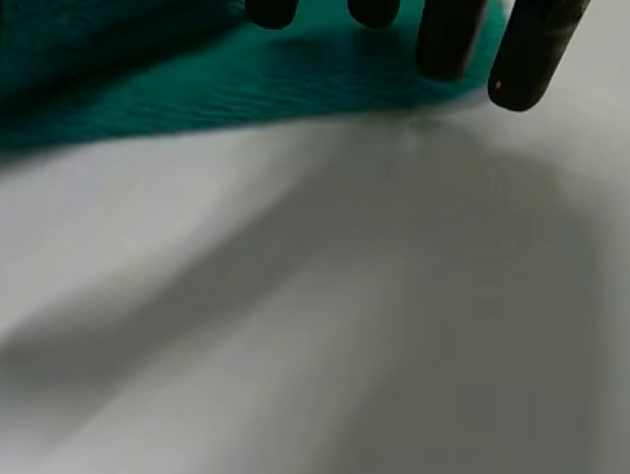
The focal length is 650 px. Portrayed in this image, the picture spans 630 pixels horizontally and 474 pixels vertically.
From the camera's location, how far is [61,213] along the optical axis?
149 millimetres

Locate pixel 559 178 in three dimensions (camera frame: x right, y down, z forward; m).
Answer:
(0.062, -0.015, 0.172)

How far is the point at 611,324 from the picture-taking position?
13.5 centimetres

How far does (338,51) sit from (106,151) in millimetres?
80

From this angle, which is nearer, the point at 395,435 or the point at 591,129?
the point at 395,435

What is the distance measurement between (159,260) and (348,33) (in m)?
0.107

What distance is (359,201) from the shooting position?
15.9 centimetres

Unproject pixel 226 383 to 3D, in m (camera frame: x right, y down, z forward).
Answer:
(-0.016, 0.027, 0.117)

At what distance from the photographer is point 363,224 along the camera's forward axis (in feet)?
0.501

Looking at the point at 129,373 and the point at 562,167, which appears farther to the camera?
the point at 562,167

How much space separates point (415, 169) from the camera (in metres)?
0.171

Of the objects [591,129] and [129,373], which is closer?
[129,373]

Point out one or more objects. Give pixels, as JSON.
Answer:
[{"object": "towel", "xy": [139, 54]}]

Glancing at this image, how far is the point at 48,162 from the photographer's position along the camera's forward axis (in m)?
0.161

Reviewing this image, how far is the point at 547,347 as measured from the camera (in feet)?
0.423

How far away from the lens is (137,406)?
0.370 ft

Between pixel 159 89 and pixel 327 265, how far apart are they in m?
0.080

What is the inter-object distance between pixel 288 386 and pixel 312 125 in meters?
0.089
